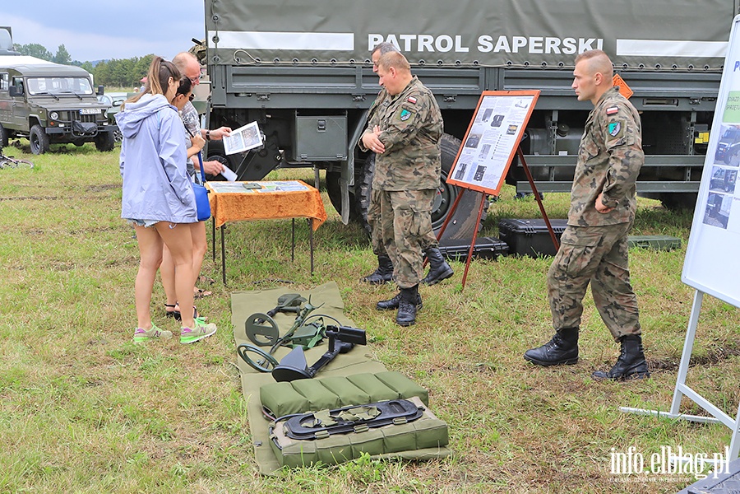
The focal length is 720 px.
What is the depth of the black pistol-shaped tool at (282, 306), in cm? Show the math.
Edge pixels: (255, 319), (301, 309)
Actual size parallel to the image plane ~ 33.3 cm
Size in the image = sqrt((301 - 255)**2 + (319 - 309)**2) = 47 px
Distance from the camera = focal length * actual size / size in the image = 720 * 33.3 / 47 = 510.1 cm
